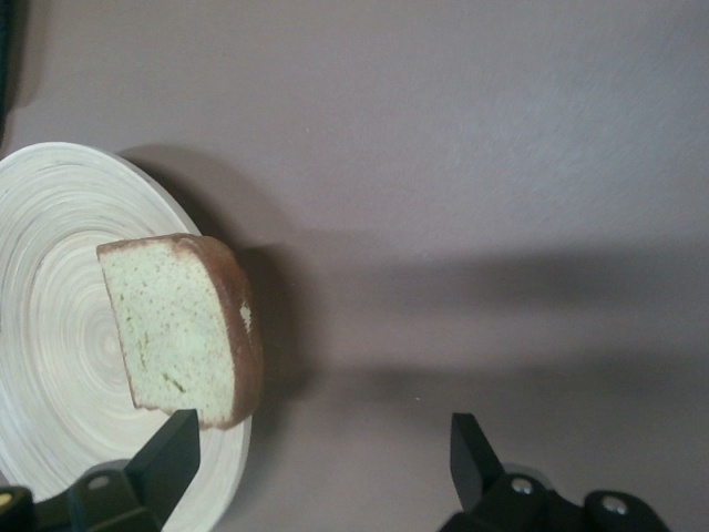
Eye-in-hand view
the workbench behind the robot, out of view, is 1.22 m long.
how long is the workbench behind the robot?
1.22 m
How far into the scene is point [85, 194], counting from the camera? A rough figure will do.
0.29m.
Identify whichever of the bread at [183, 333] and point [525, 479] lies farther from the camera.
The bread at [183, 333].
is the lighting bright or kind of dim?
kind of dim, with soft shadows
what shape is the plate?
round, partly cut off
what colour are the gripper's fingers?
the gripper's fingers are black.
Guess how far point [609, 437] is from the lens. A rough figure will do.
0.21m.
